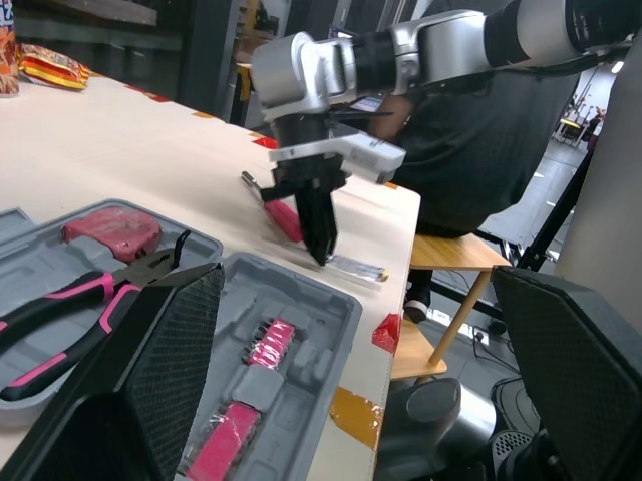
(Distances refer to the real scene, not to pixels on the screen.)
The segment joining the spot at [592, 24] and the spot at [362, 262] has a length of 27.4 cm.
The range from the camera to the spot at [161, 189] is 42.9 cm.
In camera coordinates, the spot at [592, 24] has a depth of 28.4 cm.
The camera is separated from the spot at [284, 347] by 26.5 cm.
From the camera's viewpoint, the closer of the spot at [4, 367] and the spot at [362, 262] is the spot at [4, 367].
